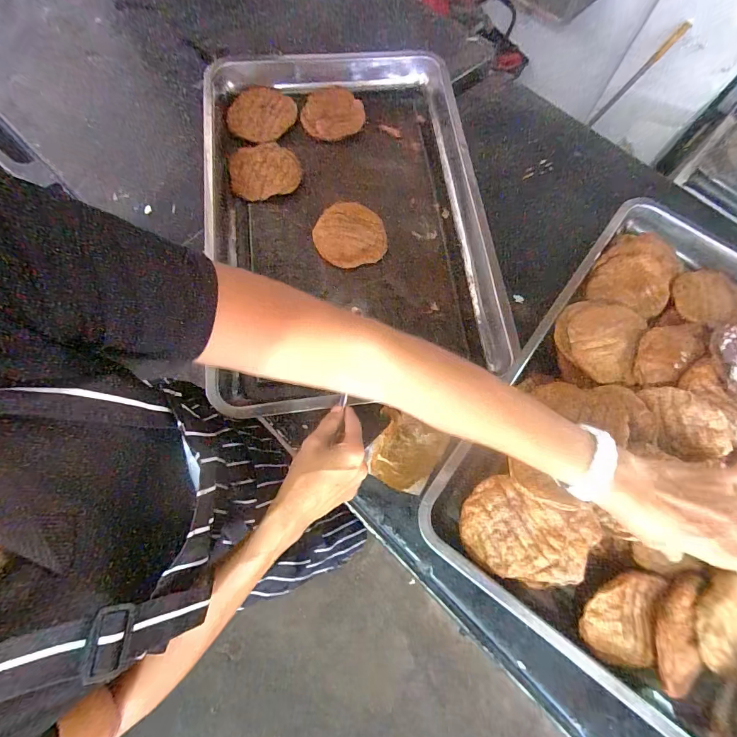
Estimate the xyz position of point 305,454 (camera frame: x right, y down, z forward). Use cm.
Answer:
(-6.1, 8.3, 36.5)

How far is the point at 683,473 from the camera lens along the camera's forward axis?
0.996 ft

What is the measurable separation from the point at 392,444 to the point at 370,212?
337 millimetres

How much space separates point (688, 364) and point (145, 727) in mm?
1505

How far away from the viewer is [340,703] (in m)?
1.106

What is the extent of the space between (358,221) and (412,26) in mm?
649

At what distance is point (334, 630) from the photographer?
1.151 metres

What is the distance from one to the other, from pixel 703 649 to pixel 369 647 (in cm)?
101.0

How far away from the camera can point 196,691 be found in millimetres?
1058

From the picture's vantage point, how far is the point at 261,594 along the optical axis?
573 mm

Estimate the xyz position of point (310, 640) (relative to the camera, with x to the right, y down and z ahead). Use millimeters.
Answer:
(-173, 814, 1137)

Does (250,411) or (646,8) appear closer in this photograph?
(250,411)

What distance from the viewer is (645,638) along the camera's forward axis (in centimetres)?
39.2

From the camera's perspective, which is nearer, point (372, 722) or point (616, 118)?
point (372, 722)

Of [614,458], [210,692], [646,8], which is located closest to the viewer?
[614,458]

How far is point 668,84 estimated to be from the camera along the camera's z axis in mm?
1448

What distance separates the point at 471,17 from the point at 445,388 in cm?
86.9

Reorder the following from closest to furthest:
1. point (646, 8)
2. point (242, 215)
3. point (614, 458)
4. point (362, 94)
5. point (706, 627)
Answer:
1. point (614, 458)
2. point (706, 627)
3. point (242, 215)
4. point (362, 94)
5. point (646, 8)

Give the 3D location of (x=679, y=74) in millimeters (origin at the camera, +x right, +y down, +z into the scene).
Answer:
(1160, -1095, 1414)

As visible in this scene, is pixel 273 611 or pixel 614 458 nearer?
pixel 614 458

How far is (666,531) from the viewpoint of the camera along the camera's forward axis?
29.4 centimetres

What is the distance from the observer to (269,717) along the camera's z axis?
1078 mm

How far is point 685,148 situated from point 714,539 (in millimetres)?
2597
